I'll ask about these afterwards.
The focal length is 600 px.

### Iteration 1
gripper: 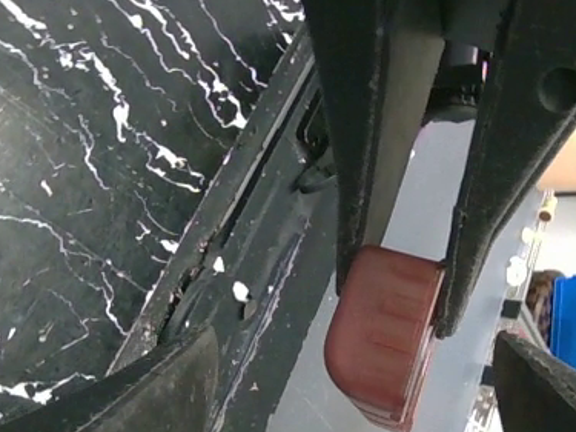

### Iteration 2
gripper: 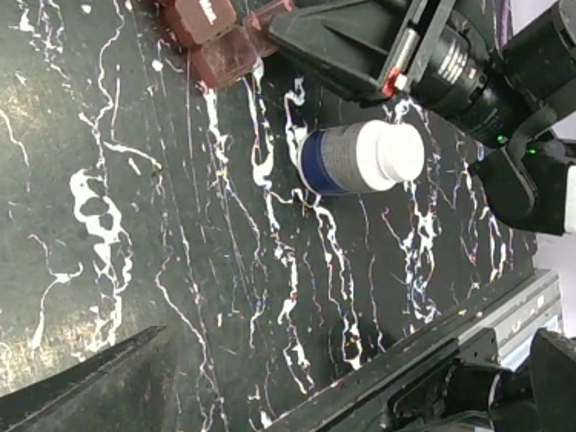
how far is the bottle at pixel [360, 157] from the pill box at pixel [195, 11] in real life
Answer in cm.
13.7 cm
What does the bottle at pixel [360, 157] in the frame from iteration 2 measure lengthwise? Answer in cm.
9.4 cm
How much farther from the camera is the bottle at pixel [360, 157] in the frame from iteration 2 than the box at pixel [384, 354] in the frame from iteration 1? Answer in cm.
27.5 cm
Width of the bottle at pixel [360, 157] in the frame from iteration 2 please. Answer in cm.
4.8 cm
